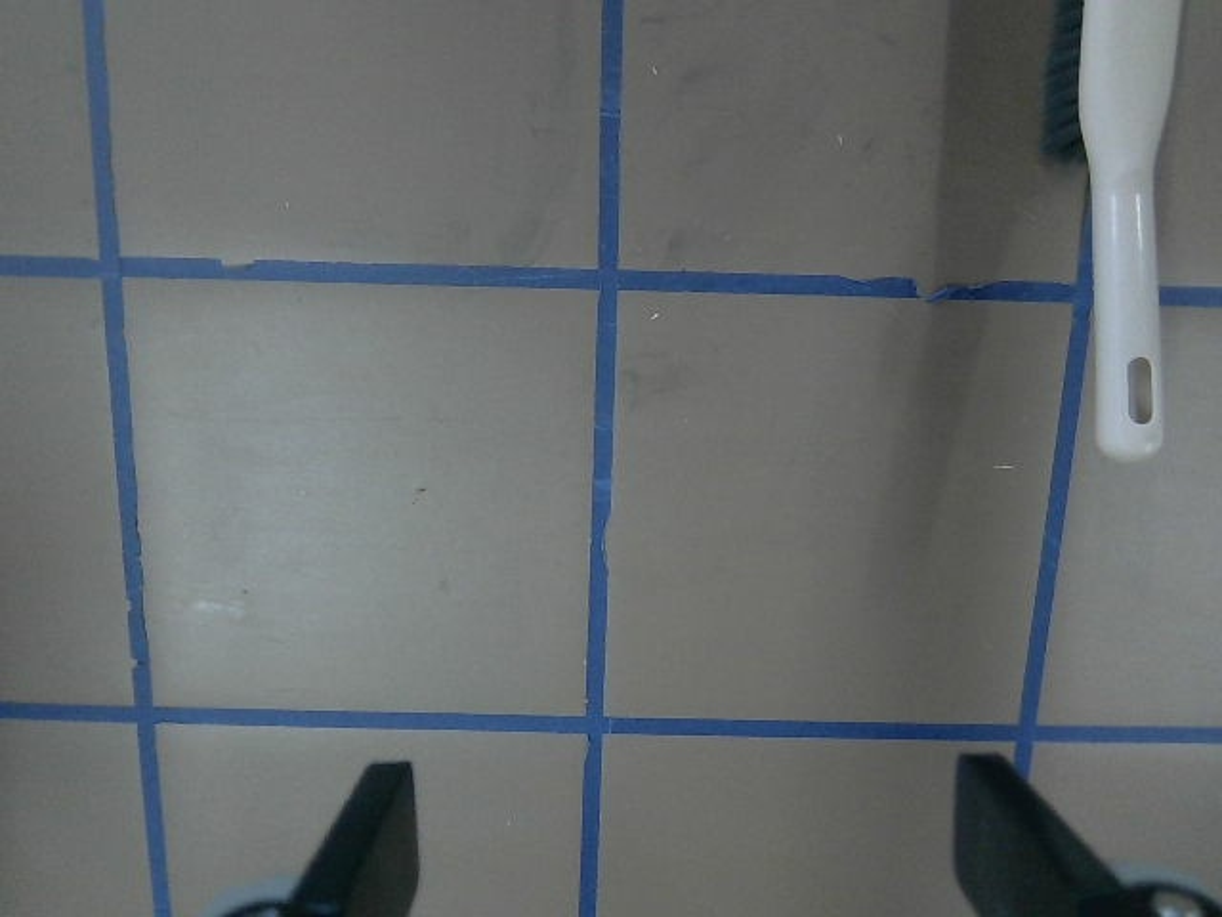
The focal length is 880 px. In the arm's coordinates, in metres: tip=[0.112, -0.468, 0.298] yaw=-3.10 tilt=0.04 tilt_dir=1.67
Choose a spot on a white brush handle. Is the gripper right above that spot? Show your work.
White brush handle: pixel (1131, 37)
Spot straight below the gripper: (638, 491)
Error right in the picture ≈ 0.207 m
Error up in the picture ≈ 0.201 m
Picture right, in the arm's axes = (cos(yaw), sin(yaw)) = (cos(-3.10), sin(-3.10)) = (-0.999, -0.042)
Picture up, in the arm's axes = (-sin(yaw), cos(yaw)) = (0.042, -0.999)
Move = error right * picture right + error up * picture up = 0.207 * (-0.999, -0.042) + 0.201 * (0.042, -0.999) = (-0.198, -0.209) m
Target = tip + move = (0.112, -0.468) + (-0.198, -0.209) = (-0.086, -0.677) m
Distance to move = sqrt((-0.198)^2 + (-0.209)^2) = 0.288 m
Lined up (within 0.02 m)? 0.288 >= 0.02, so no
